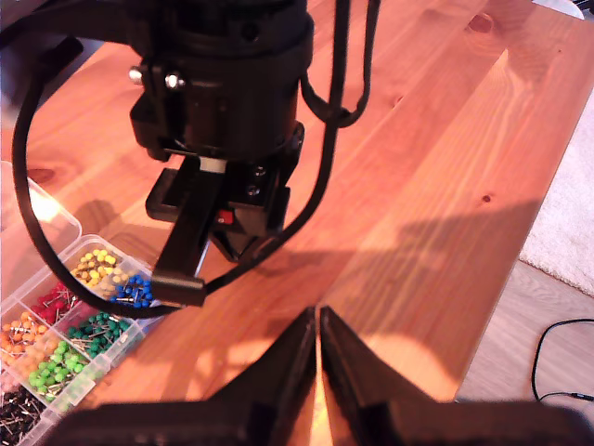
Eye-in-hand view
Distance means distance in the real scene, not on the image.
The estimated distance from the spot at pixel (277, 258) to the spot at pixel (381, 86) is 196 millimetres.
The spot at pixel (13, 310) and the spot at pixel (228, 289) are 112 millimetres apart.
Taking depth into account, the spot at pixel (236, 82) and the spot at pixel (497, 90) are 310 millimetres apart.
The distance between the lens and the spot at pixel (545, 230) is 1203 millimetres.
The photo places the spot at pixel (497, 90) at a depth of 372 millimetres.
